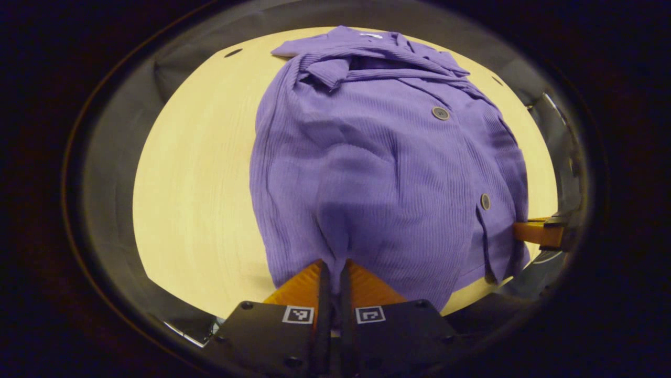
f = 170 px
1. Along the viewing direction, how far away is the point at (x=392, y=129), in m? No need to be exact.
0.14 m.
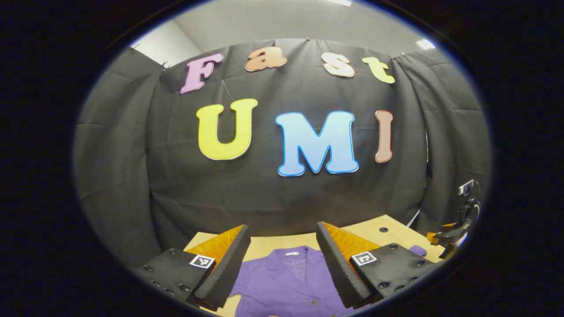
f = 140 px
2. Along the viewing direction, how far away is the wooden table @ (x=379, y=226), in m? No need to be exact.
0.59 m.
